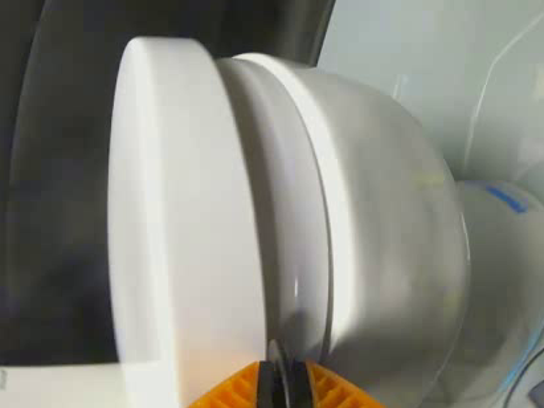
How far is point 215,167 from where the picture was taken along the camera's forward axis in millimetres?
160

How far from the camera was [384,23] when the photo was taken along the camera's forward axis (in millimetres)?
702

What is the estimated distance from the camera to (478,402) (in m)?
0.45

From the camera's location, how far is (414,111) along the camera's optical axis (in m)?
0.64

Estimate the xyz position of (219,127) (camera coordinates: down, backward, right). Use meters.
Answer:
(-0.034, -0.169, -0.021)

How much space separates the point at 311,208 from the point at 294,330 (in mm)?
55

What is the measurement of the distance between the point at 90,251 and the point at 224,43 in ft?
1.91

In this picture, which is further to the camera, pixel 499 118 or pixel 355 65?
pixel 355 65

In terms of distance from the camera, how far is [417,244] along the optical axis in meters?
0.18

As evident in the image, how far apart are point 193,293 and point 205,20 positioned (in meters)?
0.81

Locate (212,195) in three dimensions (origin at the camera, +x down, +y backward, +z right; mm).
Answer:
(-3, -156, -22)

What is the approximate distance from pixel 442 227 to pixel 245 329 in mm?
108

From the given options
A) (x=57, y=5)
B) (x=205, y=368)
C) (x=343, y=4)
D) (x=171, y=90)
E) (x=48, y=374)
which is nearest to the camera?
(x=205, y=368)

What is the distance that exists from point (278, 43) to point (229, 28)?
12.1cm

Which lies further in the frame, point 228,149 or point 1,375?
point 1,375

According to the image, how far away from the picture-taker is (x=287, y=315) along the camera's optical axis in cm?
16.2

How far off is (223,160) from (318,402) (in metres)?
0.10

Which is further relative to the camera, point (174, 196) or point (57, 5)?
point (57, 5)

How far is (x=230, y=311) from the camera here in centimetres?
14.8

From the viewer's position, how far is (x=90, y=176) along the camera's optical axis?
0.82 meters

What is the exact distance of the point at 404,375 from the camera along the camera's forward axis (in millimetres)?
187

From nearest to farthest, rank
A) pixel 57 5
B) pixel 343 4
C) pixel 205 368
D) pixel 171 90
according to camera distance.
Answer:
pixel 205 368, pixel 171 90, pixel 57 5, pixel 343 4

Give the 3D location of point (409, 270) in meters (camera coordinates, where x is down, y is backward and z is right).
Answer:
(0.033, -0.177, 0.059)
